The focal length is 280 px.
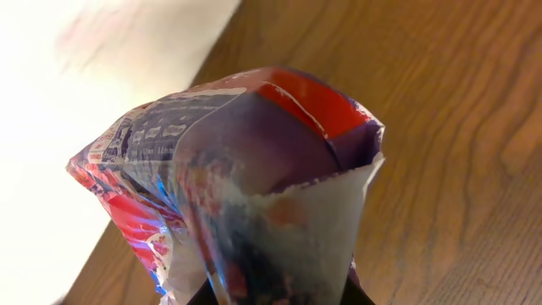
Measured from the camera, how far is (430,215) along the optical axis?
25.3 cm

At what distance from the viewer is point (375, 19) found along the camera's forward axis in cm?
29.9

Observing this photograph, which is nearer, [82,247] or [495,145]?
[495,145]

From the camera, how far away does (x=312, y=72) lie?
315 mm

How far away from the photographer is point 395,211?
0.26 meters

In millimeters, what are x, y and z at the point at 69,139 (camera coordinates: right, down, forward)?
(-201, -12, 276)

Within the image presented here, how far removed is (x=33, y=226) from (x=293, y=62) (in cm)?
34.3

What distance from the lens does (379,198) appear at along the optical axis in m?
0.27

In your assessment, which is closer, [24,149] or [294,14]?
[24,149]

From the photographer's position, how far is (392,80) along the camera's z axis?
283 mm

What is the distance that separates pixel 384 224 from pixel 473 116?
13.0cm

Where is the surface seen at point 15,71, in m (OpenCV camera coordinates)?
(-0.198, -0.062, 0.213)

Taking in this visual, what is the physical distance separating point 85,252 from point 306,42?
41.0cm

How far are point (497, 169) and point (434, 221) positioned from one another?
7.0 centimetres

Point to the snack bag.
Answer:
(237, 183)

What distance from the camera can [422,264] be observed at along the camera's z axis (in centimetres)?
25.0

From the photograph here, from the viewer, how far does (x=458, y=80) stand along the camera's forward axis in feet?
0.86

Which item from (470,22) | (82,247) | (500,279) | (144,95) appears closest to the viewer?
(500,279)
